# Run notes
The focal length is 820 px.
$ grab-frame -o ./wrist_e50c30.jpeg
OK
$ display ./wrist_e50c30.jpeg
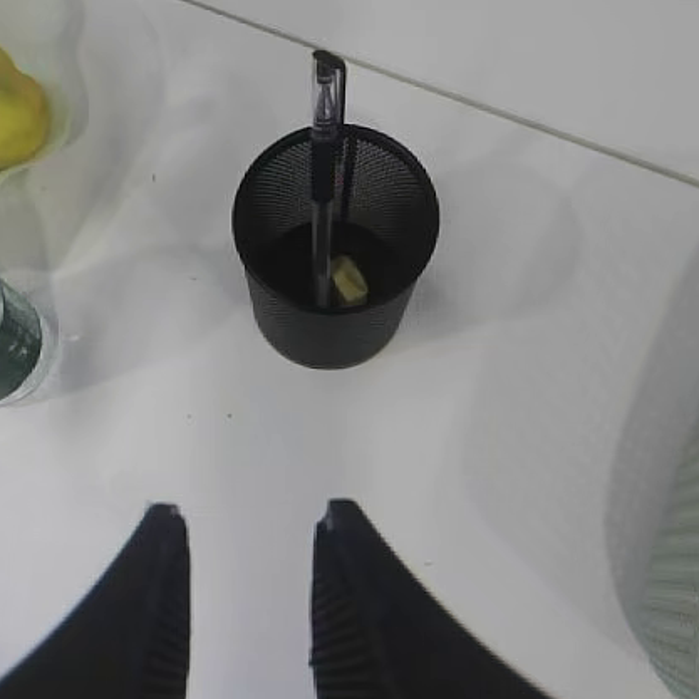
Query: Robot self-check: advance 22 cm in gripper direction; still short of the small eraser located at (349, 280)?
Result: yes
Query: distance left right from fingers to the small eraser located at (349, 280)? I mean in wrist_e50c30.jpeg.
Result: right 5.5 cm
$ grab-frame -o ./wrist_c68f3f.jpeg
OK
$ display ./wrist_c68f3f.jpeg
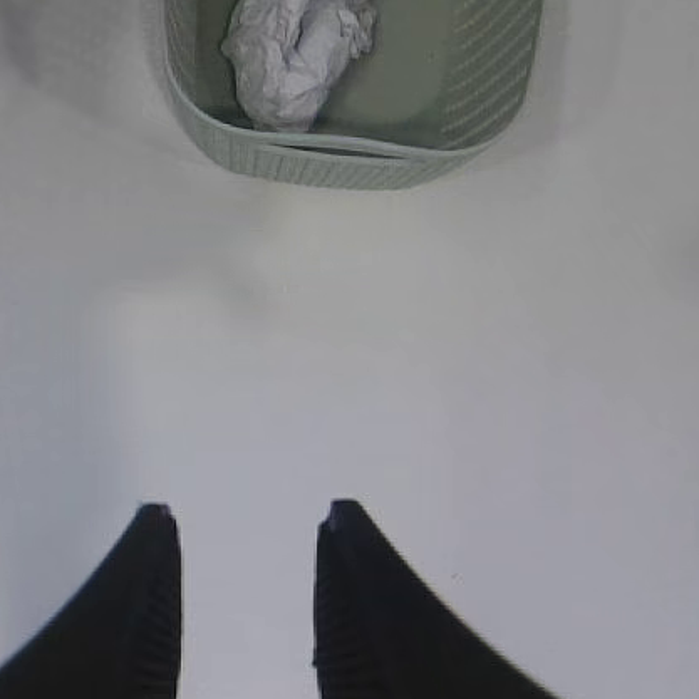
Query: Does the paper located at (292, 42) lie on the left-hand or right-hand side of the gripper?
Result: right
